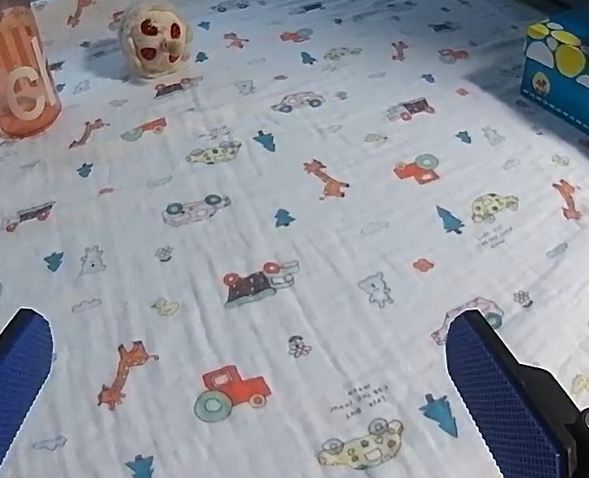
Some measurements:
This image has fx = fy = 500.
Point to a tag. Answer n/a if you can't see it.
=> n/a
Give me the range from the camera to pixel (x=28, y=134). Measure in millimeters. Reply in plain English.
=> Its depth is about 460 mm.
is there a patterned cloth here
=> Yes.
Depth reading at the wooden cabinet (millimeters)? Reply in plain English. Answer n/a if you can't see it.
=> n/a
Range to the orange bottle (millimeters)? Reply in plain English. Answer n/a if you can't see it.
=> Close to 388 mm.
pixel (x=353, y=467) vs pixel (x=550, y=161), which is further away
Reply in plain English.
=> Pixel (x=550, y=161) is further away.
